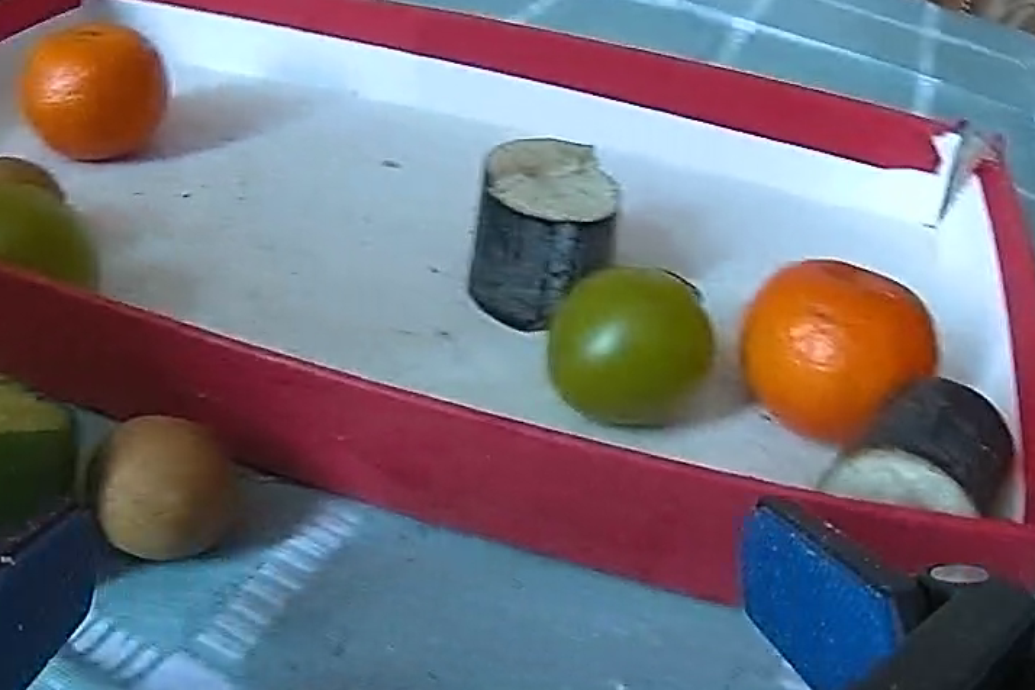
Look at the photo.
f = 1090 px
A grasp on the brown round fruit requires a jaw opening of about 26 mm.
Looking through the camera, the brown round fruit is about 176 mm away.
